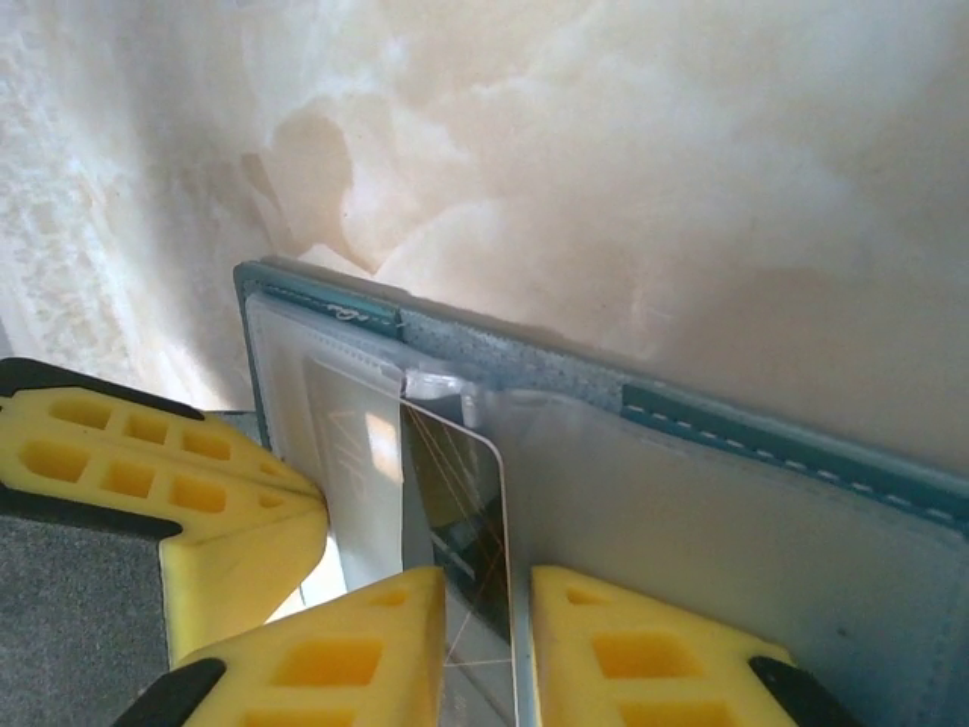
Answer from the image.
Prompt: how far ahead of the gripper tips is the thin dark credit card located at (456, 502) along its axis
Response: roughly 0.7 centimeters

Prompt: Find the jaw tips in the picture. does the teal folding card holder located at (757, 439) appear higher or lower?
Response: higher

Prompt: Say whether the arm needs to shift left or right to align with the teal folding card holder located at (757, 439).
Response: right

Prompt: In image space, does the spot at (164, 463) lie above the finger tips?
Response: yes

